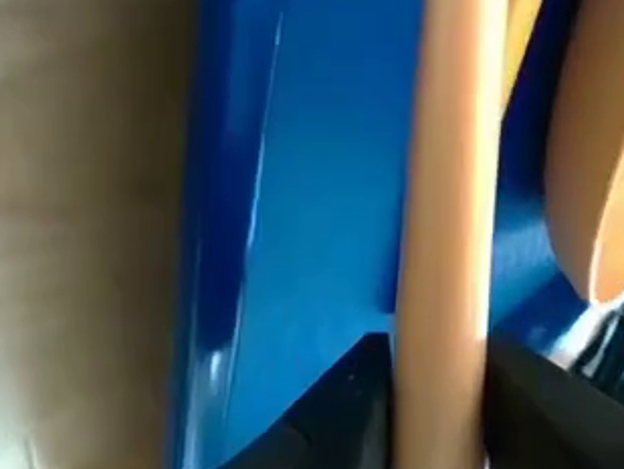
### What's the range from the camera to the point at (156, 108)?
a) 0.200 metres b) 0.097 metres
b

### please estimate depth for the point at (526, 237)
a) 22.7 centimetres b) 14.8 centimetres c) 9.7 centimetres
a

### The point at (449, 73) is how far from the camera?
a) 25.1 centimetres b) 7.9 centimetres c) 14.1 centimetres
b

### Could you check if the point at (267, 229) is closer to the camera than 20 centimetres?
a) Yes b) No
a

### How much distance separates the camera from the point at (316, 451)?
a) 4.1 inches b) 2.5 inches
b

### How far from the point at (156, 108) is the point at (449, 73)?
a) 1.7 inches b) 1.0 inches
a

